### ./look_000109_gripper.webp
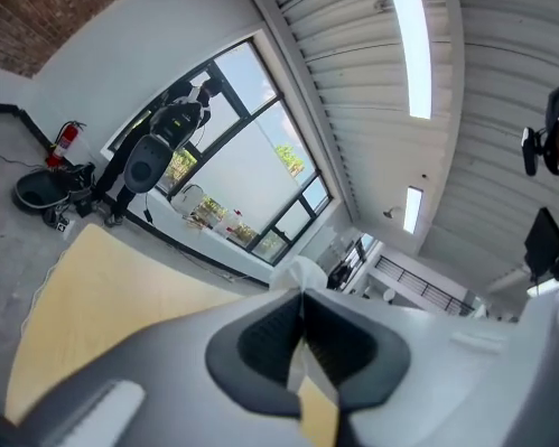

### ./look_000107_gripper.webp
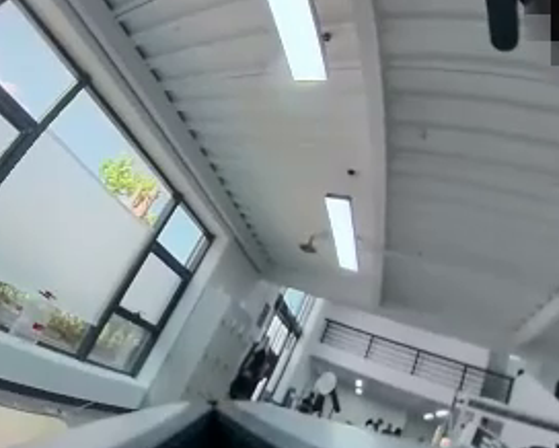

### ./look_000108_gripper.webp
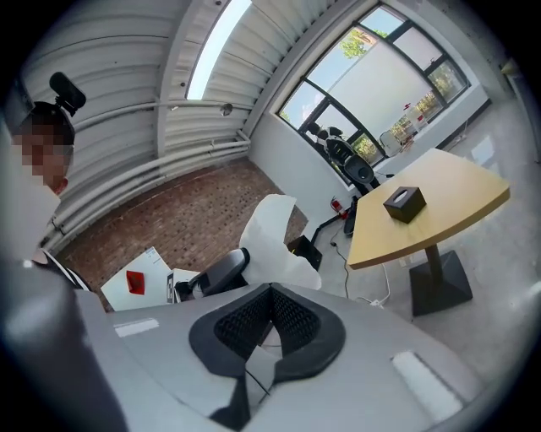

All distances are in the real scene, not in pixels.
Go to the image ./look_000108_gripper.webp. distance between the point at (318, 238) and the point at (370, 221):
2.14 m
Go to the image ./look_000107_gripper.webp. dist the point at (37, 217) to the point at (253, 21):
2.16 m
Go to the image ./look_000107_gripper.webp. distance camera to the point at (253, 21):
1.75 m
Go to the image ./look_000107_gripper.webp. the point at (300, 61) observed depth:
1.52 m
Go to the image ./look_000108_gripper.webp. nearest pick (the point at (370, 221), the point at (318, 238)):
the point at (370, 221)
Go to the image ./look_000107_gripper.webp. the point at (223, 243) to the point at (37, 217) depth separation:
2.01 m
